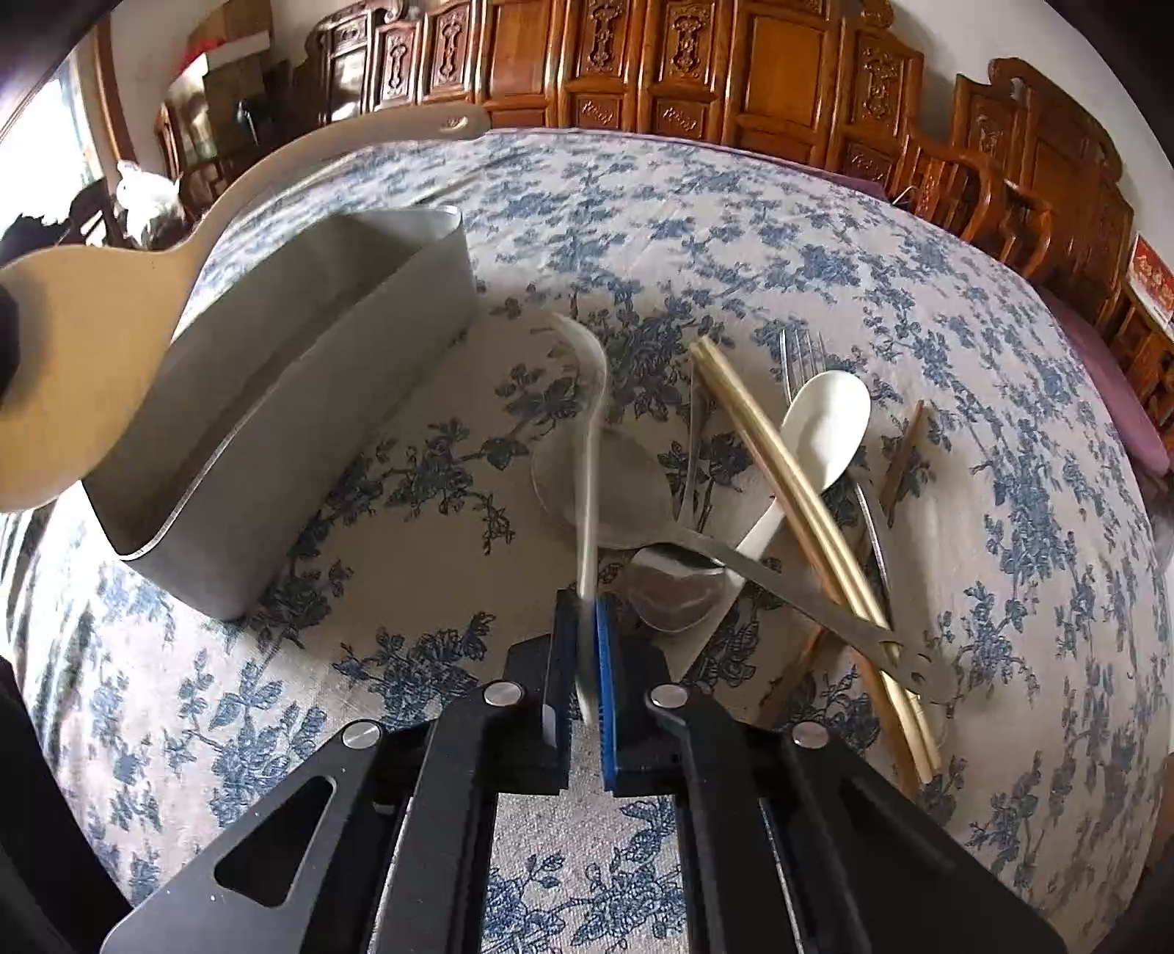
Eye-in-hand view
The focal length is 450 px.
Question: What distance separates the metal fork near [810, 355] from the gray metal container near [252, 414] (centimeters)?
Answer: 23.8

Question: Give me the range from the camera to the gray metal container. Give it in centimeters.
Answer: 11.0

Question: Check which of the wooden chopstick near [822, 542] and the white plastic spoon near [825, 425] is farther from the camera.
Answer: white plastic spoon

